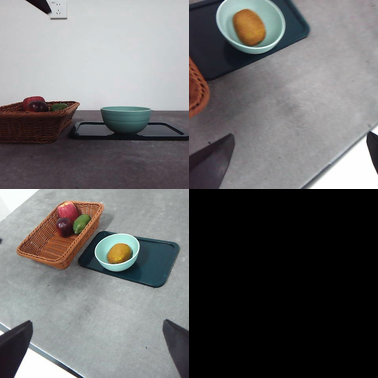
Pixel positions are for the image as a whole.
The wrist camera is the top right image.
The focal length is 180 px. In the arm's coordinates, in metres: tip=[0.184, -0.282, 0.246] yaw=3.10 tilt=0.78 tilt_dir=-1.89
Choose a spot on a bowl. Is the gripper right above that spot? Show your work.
Bowl: pixel (275, 20)
Going straight down, the gripper lands at: (270, 155)
Error right in the picture ≈ -0.011 m, ignoring height (the point only appears right of the landing spot because of the viewpoint)
Error up in the picture ≈ 0.261 m
Picture right, in the arm's axes = (cos(yaw), sin(yaw)) = (cos(3.10), sin(3.10)) = (-0.999, 0.042)
Picture up, in the arm's axes = (-sin(yaw), cos(yaw)) = (-0.042, -0.999)
Move = error right × picture right + error up × picture up = -0.011 × (-0.999, 0.042) + 0.261 × (-0.042, -0.999) = (0.000, -0.261) m
New position = tip + move = (0.184, -0.282) + (0.000, -0.261) = (0.184, -0.543) m
Length of the move = √(0.000² + (-0.261)²) = 0.261 m
Lined up (within 0.02 m)? 0.261 ≥ 0.02, so no
